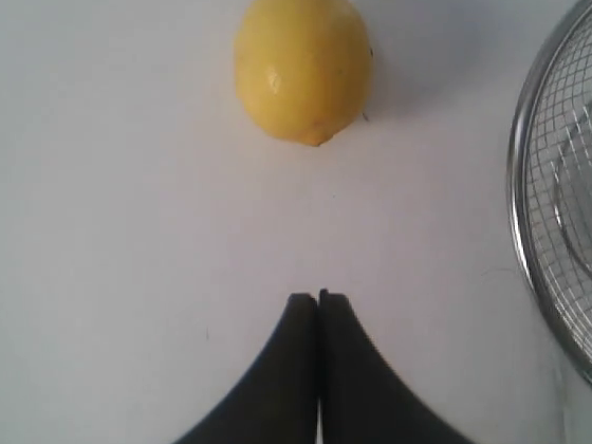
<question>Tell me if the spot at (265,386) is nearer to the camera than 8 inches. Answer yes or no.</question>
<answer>yes</answer>
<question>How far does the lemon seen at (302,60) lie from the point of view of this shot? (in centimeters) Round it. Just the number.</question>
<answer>19</answer>
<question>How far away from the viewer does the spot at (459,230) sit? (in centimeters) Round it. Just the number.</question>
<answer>25</answer>
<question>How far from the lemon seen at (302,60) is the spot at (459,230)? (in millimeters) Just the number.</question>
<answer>117</answer>
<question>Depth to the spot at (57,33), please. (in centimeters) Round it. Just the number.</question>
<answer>24</answer>
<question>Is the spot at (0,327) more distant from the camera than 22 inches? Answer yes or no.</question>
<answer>no</answer>
